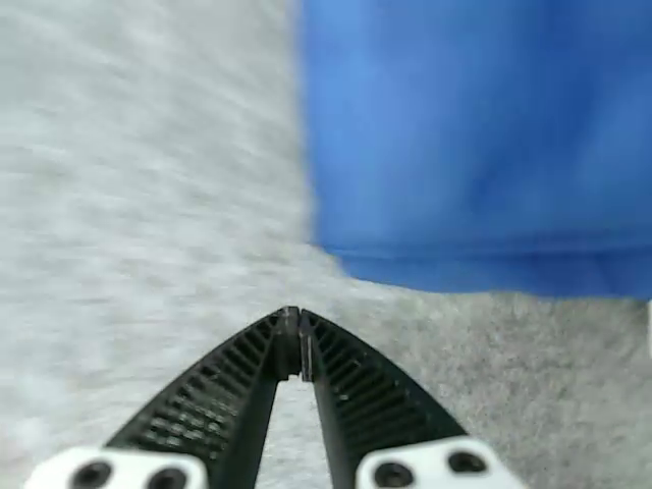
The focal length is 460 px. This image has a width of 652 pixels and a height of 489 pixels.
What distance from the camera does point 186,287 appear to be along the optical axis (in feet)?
0.501

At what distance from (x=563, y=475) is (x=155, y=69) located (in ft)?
0.656

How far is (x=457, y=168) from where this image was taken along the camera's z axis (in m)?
0.139

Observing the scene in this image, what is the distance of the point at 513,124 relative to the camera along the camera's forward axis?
0.134 m

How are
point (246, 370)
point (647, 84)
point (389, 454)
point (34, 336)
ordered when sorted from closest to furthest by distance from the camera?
point (389, 454), point (246, 370), point (647, 84), point (34, 336)

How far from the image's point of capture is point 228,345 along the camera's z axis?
106 mm

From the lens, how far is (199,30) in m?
0.127

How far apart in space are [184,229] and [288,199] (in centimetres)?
3.4

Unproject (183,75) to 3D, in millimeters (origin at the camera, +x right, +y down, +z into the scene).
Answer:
(-37, -46, 131)

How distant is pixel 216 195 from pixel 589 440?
160 millimetres

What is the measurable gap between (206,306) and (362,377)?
0.074 m

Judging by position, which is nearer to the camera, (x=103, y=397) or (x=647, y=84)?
(x=647, y=84)

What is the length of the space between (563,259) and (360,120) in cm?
7.8

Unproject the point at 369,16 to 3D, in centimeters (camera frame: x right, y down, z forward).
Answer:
(1.4, -6.0, 12.5)

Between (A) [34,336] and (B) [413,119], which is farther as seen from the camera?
(A) [34,336]

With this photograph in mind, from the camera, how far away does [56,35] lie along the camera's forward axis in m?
0.128

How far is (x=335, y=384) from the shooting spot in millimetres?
95

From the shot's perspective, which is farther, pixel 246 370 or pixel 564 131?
pixel 564 131

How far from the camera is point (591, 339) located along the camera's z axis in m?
0.157

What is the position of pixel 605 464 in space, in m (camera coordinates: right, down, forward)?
(0.109, 0.084, 0.174)

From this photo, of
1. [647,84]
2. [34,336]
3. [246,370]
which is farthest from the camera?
[34,336]

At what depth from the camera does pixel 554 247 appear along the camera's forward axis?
0.146m

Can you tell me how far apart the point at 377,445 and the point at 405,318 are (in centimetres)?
7.9
